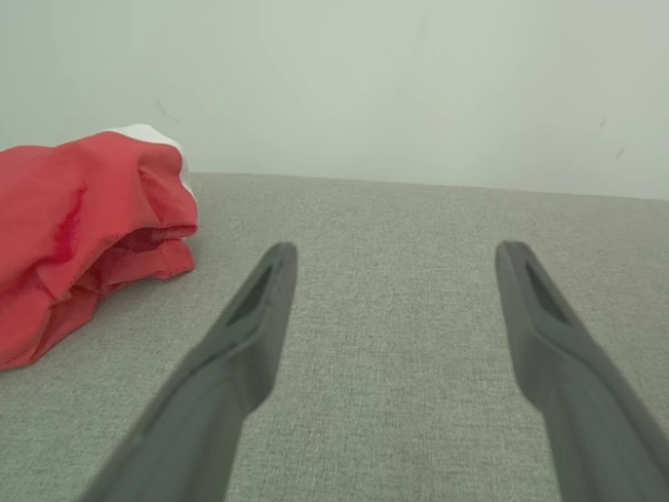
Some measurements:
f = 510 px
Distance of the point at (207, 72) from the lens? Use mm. 605
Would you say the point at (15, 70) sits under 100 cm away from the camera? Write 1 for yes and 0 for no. 1
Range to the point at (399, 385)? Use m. 0.255
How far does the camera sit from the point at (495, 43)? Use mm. 544
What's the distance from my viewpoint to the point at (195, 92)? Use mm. 619
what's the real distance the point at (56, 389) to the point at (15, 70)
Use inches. 21.0
